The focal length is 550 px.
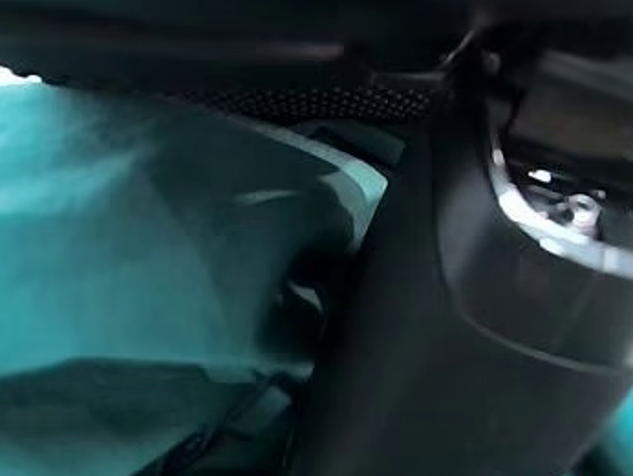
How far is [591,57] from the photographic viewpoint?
0.062 m

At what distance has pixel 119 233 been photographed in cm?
8.7

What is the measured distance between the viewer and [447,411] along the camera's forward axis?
0.072 meters

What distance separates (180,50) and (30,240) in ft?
0.136

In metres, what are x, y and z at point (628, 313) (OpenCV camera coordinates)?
(0.035, 0.009, 0.063)

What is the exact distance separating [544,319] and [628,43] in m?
0.032

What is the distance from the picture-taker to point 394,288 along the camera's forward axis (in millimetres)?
72

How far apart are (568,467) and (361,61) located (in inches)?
2.39

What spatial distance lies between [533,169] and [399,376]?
31mm

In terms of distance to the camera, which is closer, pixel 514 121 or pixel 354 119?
pixel 514 121

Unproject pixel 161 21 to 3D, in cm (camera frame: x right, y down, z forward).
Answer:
(-1.7, -2.4, 6.0)

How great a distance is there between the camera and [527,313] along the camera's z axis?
64mm

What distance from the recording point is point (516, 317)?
6.4 centimetres

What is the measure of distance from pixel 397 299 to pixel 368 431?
0.79 inches

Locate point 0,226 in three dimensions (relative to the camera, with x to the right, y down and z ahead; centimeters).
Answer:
(-4.9, -0.2, 8.6)

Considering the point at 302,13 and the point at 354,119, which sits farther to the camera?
the point at 354,119

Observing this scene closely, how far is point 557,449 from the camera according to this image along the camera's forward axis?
0.073 metres

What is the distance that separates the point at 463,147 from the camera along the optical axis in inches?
2.59

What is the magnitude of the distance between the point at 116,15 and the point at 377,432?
6.2 centimetres

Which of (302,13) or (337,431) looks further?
(337,431)

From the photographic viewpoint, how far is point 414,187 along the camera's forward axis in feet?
0.233
